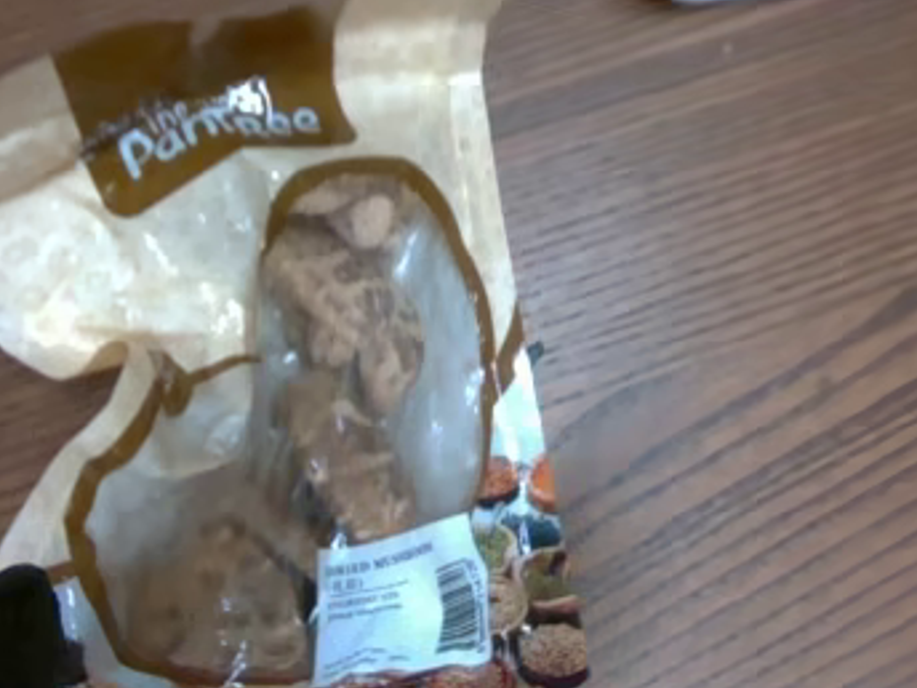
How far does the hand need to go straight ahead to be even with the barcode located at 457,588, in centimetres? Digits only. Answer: 9.3
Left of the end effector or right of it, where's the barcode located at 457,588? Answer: left
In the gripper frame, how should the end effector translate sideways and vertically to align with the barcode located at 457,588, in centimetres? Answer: left by 1.1 / down by 8.5
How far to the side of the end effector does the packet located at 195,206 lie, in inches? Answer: left by 3.0
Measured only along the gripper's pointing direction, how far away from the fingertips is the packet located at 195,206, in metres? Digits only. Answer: 0.137
